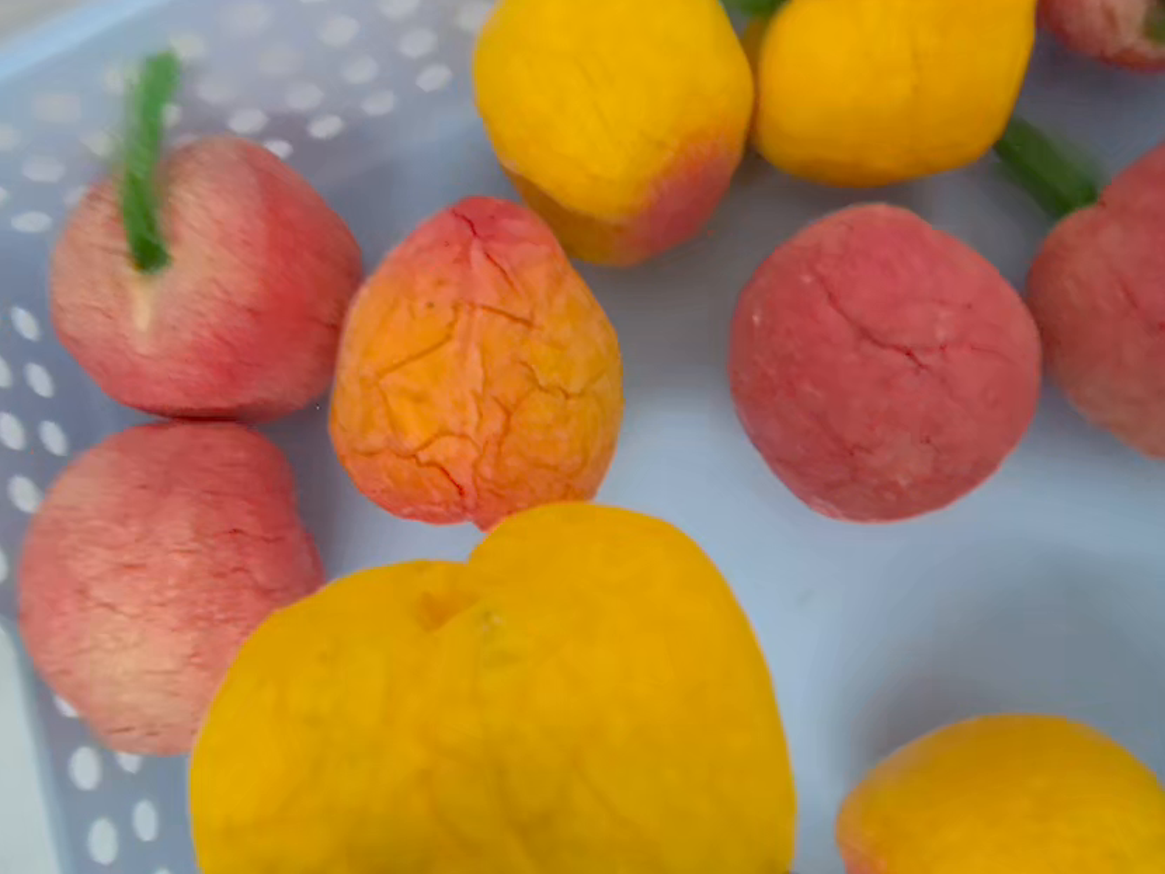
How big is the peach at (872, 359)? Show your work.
Physical size: about 5.4 cm
Opposite edges: (769, 256), (987, 474)
Size in pixels = sqrt((987 - 769)^2 + (474 - 256)^2) = 308 px
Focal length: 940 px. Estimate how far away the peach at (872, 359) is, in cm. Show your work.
Depth = focal length * physical size / size in pixels = 940 * 5.4 / 308 = 16.5 cm
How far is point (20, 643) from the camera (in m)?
0.20
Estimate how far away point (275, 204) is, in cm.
20.1
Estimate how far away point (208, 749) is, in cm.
8.2
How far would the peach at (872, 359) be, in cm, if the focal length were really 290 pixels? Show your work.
Depth = focal length * physical size / size in pixels = 290 * 5.4 / 308 = 5.1 cm
